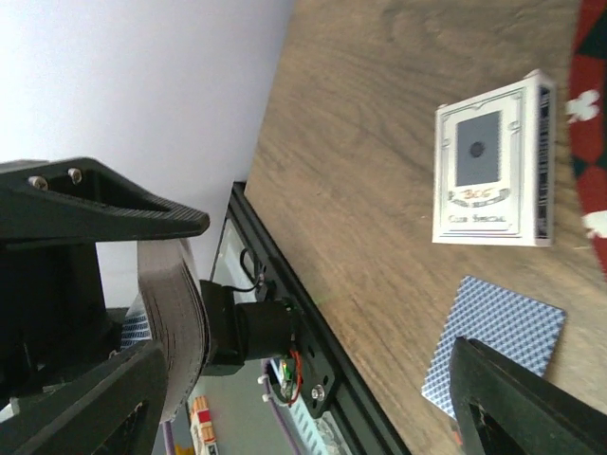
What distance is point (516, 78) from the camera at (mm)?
217 mm.
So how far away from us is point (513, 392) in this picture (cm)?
6.6 cm.
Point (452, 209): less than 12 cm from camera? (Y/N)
N.
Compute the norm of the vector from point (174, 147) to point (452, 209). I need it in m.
0.465 m.
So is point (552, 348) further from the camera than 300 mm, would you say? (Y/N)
N.
